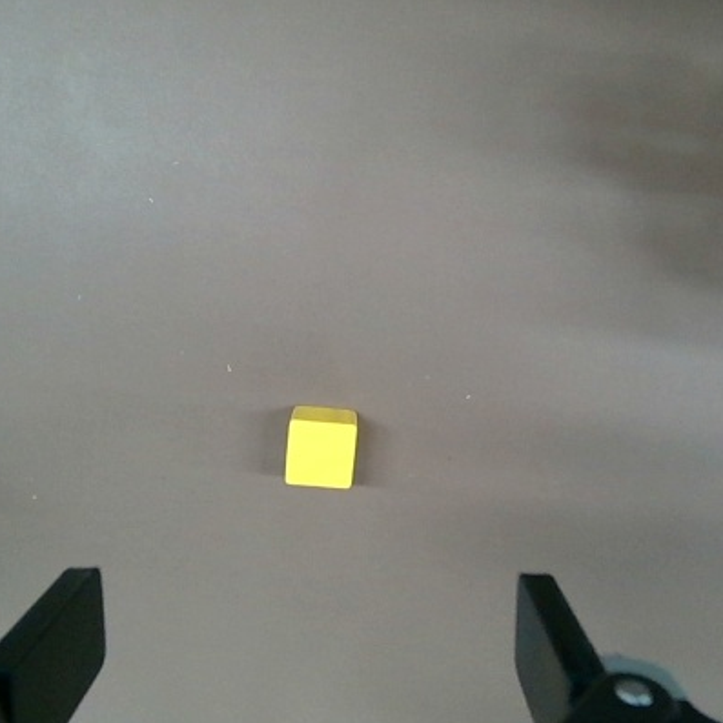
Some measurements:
The straight-line distance between the gripper tips and the yellow block is 14 in.
